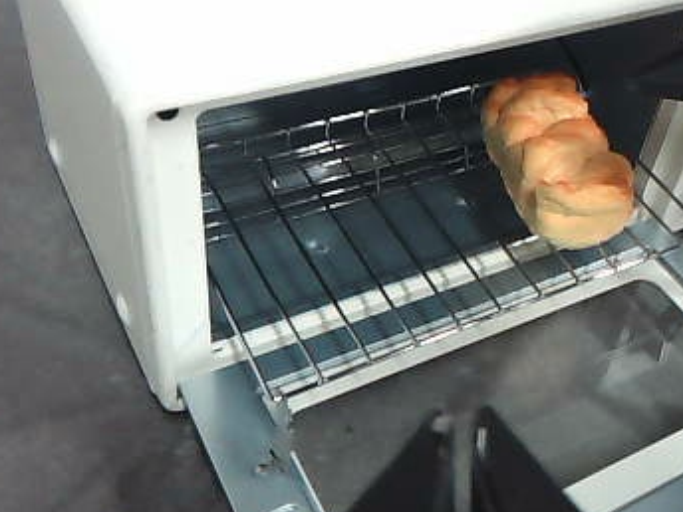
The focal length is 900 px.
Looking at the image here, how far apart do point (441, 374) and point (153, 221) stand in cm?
20.1

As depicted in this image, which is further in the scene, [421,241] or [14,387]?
[421,241]

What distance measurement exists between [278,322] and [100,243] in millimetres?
94

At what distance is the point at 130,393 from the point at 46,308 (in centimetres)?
7.2

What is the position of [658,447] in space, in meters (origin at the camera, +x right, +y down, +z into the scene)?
(0.149, 0.091, 0.416)

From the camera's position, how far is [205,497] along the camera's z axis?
42.8 centimetres

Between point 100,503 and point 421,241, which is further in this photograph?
point 421,241

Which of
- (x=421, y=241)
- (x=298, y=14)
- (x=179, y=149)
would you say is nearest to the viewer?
(x=179, y=149)

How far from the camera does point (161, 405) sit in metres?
0.46

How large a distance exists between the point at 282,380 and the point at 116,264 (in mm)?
92

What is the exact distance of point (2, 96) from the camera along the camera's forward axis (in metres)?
0.62

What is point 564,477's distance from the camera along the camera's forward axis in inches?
17.42

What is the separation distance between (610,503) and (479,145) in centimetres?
26.6

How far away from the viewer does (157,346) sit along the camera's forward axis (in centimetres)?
39.6

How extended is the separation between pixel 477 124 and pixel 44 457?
0.33m

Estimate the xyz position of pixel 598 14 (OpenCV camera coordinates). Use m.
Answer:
(0.108, -0.102, 0.366)

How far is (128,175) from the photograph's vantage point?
0.33 m

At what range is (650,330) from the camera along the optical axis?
20.10 inches

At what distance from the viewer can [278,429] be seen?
409mm

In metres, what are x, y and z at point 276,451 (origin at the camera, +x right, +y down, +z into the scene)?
(-0.027, 0.084, 0.402)

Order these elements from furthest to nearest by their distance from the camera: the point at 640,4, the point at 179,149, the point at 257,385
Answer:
the point at 257,385, the point at 640,4, the point at 179,149

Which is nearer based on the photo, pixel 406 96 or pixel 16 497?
pixel 16 497

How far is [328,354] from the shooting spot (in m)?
0.45
